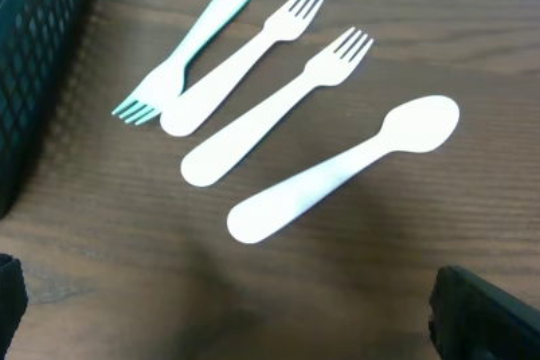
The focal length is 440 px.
forward gap from the gripper tips along the gripper's axis to the white spoon at pixel x=421, y=122 (cm):
18
end effector approach distance the white utensil handle at pixel x=218, y=155 (cm):
15
L/R of the white spoon at pixel x=421, y=122 w.r.t. gripper:
right
